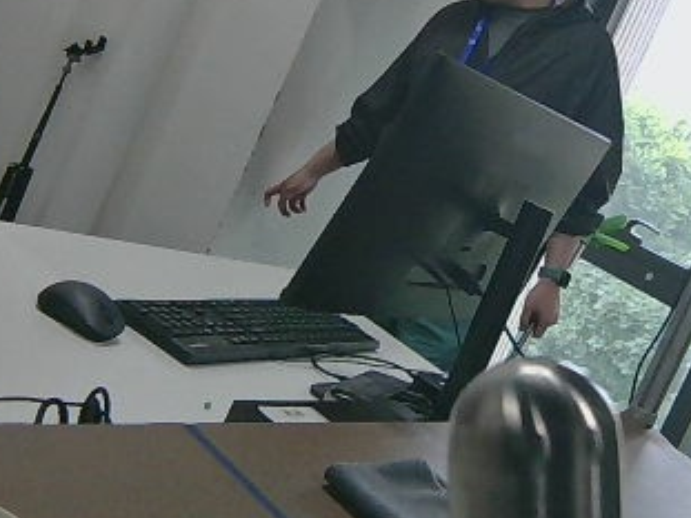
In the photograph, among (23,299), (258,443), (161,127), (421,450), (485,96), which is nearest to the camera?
(258,443)

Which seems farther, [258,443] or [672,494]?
[672,494]

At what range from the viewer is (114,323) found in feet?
4.029

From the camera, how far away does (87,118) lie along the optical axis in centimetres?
268.4

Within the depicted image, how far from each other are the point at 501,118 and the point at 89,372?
20.71 inches

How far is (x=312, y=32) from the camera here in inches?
92.66

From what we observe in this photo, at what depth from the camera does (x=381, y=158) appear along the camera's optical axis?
1.071 meters

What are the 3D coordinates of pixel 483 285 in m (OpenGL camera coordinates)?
(0.186, -0.036, -1.392)

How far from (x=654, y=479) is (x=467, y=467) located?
1.176m

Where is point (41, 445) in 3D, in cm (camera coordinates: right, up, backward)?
(-19.7, -12.1, -71.8)

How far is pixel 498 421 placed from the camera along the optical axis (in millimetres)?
123

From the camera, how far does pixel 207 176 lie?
248.8 centimetres

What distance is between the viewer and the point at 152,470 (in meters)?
0.746

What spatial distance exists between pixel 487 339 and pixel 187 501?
62.2 centimetres

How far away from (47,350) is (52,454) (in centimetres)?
43.0

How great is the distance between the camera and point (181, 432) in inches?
32.36

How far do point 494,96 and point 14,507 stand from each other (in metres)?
0.710

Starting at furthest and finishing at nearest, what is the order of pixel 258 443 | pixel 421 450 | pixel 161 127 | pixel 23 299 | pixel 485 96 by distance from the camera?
pixel 161 127, pixel 23 299, pixel 485 96, pixel 421 450, pixel 258 443

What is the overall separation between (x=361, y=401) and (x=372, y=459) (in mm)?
235

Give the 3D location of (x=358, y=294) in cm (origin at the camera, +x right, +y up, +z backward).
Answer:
(1.6, -4.0, -119.3)

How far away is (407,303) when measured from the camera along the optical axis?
1281mm

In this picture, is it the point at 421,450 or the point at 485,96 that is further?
the point at 485,96
